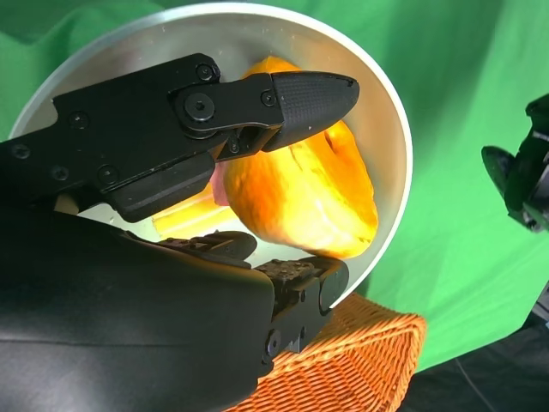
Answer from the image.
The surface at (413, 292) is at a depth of 41.9cm.
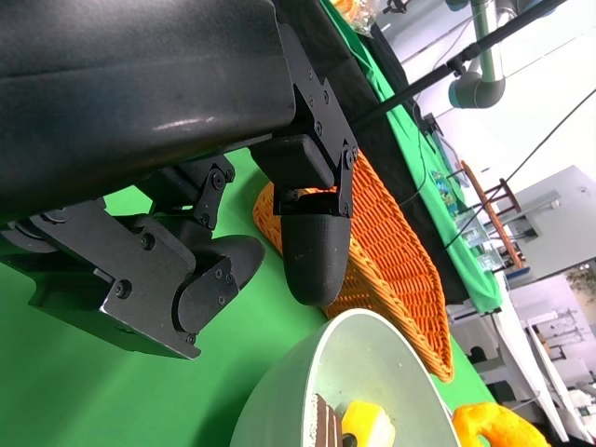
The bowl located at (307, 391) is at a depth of 16.1cm.
